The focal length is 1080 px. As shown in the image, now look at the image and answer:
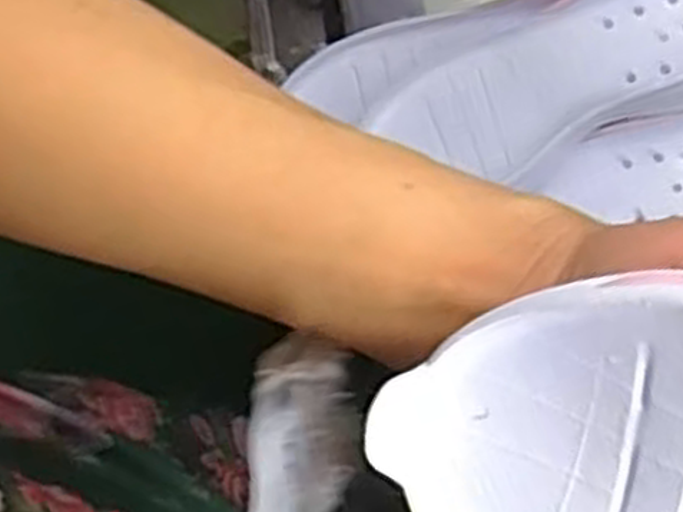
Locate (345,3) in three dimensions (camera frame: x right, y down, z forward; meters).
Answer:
(0.004, -0.149, 0.656)

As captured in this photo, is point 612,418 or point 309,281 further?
point 309,281

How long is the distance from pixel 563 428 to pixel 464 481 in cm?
3.1

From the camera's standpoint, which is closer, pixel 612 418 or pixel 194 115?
pixel 612 418

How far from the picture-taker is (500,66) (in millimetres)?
579

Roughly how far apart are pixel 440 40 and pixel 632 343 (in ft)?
1.29

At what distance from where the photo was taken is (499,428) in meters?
0.26

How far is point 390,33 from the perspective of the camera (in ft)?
2.02

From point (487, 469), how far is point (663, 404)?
0.05m

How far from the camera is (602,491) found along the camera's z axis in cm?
23.7

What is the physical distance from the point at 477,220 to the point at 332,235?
3.7cm

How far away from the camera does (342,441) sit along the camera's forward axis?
25.8 cm

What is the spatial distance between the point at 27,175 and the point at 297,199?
6.9 centimetres

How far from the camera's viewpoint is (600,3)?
0.56 metres

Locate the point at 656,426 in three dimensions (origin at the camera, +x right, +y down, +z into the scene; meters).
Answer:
(0.068, 0.037, 0.226)

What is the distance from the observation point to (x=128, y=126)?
0.928ft

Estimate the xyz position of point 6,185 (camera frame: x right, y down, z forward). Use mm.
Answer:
(-85, -18, 296)

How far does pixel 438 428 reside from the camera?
0.26m

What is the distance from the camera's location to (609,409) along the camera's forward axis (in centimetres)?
23.5

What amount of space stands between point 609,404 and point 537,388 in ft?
0.07
